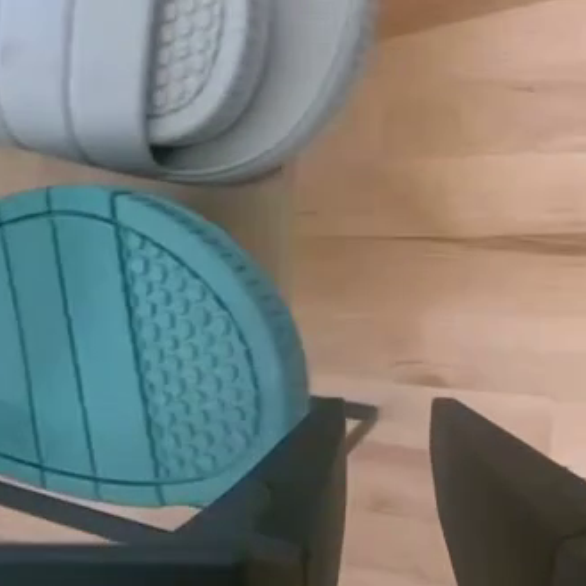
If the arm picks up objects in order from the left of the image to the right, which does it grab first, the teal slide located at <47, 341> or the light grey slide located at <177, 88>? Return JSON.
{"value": "the teal slide"}
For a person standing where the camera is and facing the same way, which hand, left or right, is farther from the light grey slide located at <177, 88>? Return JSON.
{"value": "right"}
